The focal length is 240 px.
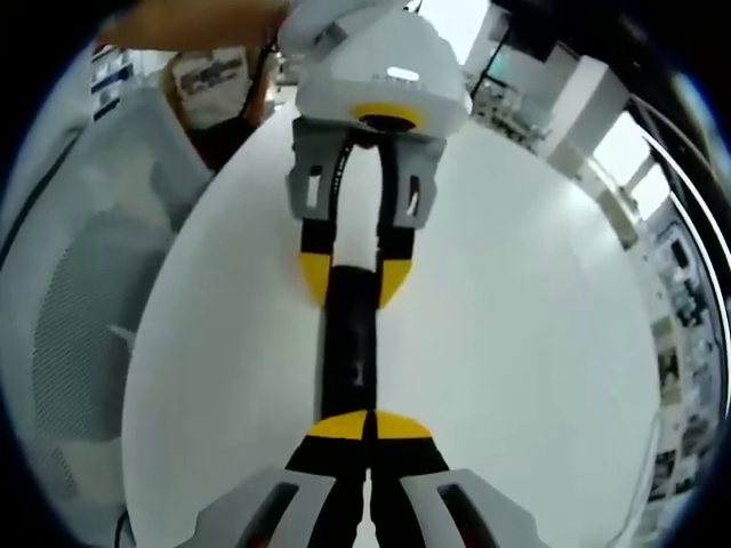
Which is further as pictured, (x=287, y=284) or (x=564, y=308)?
(x=564, y=308)

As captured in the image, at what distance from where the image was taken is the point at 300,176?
0.412 ft

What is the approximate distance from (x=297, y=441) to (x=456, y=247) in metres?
0.237

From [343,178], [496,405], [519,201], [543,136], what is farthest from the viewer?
[543,136]

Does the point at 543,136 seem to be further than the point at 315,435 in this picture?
Yes

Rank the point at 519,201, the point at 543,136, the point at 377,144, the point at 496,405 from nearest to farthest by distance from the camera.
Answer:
the point at 377,144
the point at 496,405
the point at 519,201
the point at 543,136

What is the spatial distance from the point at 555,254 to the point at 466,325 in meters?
0.257

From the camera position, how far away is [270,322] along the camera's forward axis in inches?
6.78

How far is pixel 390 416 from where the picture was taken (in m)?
0.096

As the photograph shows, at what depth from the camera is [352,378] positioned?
0.152 metres

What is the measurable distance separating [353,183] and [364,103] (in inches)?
8.19

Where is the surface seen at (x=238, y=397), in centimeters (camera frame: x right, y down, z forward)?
(-9.2, 7.4, 14.2)

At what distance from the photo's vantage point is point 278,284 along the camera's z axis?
0.187 m

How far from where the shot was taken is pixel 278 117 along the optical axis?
12.57 inches

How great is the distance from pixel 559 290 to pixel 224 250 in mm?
412

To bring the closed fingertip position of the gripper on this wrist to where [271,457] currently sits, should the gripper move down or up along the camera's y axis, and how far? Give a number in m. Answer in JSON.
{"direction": "down", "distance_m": 0.057}

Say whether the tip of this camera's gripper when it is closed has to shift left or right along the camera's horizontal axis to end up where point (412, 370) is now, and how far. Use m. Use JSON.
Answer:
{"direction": "right", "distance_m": 0.024}

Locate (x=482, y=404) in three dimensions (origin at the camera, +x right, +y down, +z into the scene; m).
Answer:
(0.099, 0.095, 0.176)

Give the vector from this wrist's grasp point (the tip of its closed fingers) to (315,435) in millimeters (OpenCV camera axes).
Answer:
(-30, -3, -51)

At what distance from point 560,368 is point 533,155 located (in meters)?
0.706

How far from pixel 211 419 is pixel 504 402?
0.242 m

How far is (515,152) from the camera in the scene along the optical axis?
1.613 ft

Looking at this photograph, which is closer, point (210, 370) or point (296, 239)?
point (210, 370)

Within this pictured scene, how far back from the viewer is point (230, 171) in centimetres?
23.6

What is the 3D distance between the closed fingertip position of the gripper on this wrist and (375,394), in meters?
0.031

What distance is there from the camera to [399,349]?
0.604ft

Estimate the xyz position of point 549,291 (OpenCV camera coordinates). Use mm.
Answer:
(246, -3, 259)
